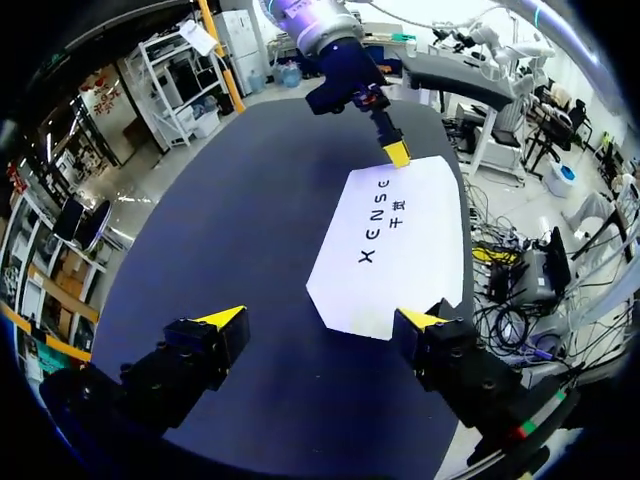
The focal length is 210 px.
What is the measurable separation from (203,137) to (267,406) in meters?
3.164

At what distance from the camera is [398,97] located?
1663 mm

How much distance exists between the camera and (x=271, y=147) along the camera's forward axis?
1.490 feet

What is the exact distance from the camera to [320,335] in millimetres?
224

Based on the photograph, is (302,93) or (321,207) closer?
(321,207)

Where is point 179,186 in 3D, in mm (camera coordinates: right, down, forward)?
(-367, -125, 446)

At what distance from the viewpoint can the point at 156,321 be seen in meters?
0.252

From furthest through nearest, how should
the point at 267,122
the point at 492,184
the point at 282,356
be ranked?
the point at 492,184 → the point at 267,122 → the point at 282,356

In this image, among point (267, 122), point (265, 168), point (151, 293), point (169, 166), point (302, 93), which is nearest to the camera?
point (151, 293)

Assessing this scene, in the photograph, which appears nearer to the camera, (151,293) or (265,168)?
(151,293)

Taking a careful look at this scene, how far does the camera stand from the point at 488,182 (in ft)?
4.206

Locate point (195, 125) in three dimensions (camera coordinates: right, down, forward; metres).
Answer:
(-1.762, -1.531, 2.276)

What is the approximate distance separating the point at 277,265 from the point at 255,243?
55 mm

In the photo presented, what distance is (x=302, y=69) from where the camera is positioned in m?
3.251

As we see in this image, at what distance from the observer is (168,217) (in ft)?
1.263

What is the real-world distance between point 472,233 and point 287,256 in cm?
121.1

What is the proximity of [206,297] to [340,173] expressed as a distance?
30.3 centimetres

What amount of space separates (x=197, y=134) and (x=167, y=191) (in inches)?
105.99

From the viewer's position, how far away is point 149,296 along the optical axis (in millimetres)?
280

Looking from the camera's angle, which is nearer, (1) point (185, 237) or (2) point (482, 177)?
(1) point (185, 237)

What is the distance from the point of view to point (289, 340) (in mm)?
225

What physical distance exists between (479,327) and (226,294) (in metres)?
1.010

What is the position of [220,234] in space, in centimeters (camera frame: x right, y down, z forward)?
(-17.1, -0.1, 32.9)
